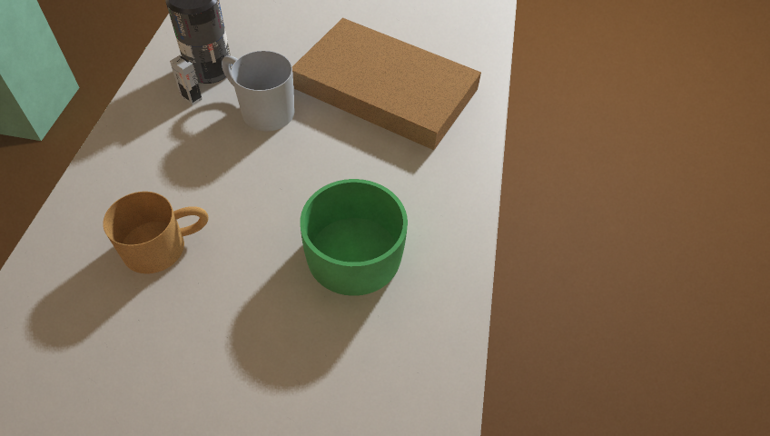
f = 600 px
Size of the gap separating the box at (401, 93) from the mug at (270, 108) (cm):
2 cm
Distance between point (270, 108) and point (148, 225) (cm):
21 cm
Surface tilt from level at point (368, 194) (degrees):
89 degrees
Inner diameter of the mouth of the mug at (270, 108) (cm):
7 cm
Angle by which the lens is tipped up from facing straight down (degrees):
36 degrees
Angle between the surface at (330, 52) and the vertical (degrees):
90 degrees
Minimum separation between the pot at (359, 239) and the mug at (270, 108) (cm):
16 cm
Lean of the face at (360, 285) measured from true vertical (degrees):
3 degrees
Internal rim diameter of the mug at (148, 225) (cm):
7 cm
